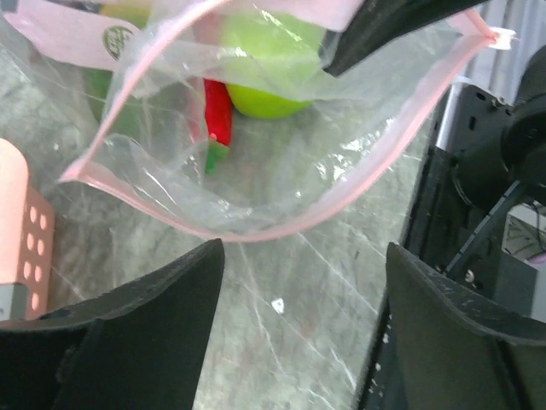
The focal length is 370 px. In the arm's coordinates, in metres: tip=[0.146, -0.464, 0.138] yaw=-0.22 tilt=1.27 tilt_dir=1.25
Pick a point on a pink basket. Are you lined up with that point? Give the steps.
Pink basket: at (5, 213)
Where the gripper would land if it went straight down: (258, 290)
Error right in the picture ≈ -0.121 m
Error up in the picture ≈ 0.015 m
Picture right, in the arm's axes = (cos(yaw), sin(yaw)) = (cos(-0.22), sin(-0.22)) = (0.976, -0.218)
Picture up, in the arm's axes = (-sin(yaw), cos(yaw)) = (0.218, 0.976)
Move = error right × picture right + error up × picture up = -0.121 × (0.976, -0.218) + 0.015 × (0.218, 0.976) = (-0.115, 0.041) m
Target = tip + move = (0.146, -0.464) + (-0.115, 0.041) = (0.031, -0.423) m
Distance to move = √((-0.115)² + 0.041²) = 0.122 m
Lined up (within 0.02 m)? 0.122 ≥ 0.02, so no
